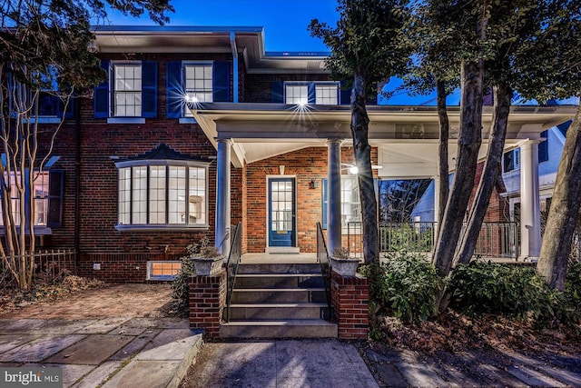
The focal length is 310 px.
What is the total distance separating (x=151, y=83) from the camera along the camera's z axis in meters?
8.21

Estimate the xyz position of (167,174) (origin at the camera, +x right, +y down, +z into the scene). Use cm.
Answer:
(-314, -49, 784)

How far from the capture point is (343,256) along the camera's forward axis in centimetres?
469

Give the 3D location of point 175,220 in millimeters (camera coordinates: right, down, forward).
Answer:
(-2944, 675, 7875)

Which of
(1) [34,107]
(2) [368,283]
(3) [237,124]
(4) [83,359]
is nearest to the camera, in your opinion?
(4) [83,359]

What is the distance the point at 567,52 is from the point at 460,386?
5.50 m

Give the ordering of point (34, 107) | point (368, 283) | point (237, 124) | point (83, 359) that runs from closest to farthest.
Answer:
point (83, 359) → point (368, 283) → point (237, 124) → point (34, 107)

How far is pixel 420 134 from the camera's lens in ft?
21.3

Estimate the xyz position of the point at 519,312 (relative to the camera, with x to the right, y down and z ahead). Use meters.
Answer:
(3.43, 1.77, 4.60)

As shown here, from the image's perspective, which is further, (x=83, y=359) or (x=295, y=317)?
(x=295, y=317)

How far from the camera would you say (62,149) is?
26.5 ft

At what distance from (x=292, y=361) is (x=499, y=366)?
2474mm

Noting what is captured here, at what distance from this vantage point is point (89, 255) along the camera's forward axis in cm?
791

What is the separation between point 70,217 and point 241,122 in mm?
5443

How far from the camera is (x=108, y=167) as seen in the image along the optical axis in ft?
26.6

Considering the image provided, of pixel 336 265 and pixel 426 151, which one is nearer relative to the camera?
pixel 336 265

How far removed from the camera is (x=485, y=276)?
15.9ft

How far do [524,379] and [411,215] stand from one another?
16.3 meters

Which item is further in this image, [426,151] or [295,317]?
[426,151]

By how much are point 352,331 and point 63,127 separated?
866cm

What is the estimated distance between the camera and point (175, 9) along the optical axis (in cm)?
571

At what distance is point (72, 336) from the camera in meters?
4.17

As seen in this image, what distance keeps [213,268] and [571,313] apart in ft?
17.3
